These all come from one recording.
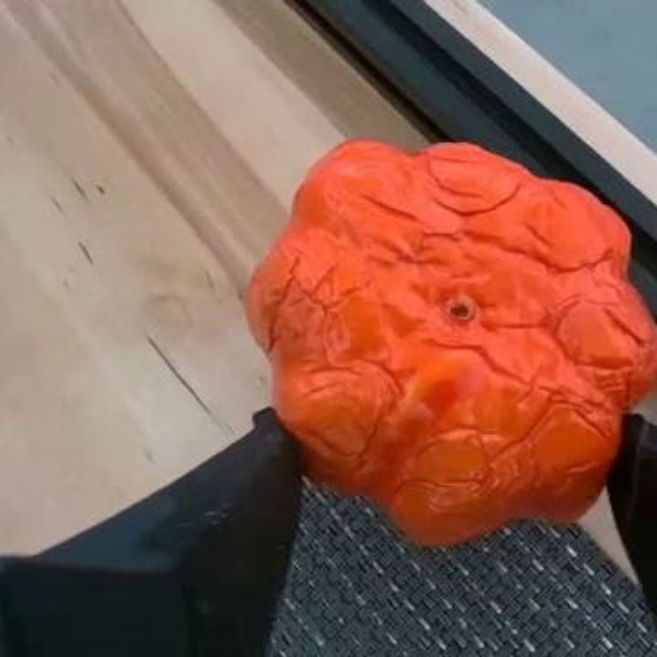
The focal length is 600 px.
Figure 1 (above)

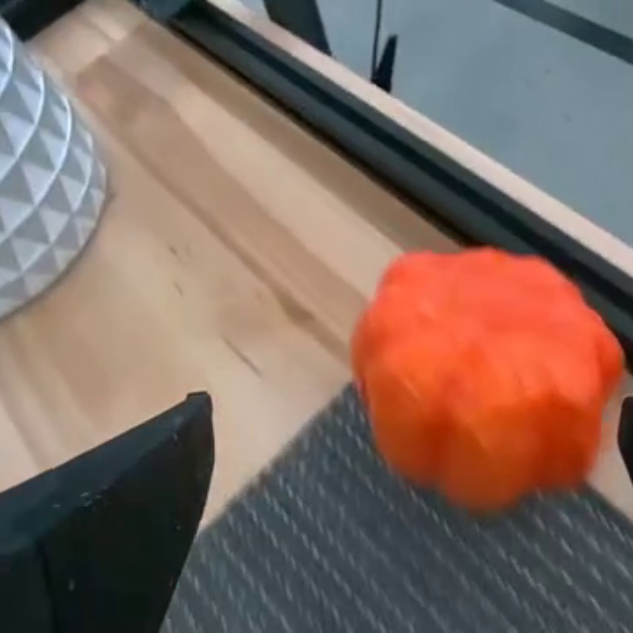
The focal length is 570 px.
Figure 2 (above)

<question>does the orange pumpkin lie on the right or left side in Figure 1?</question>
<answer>Right</answer>
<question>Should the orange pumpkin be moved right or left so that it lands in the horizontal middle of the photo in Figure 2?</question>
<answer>Left</answer>
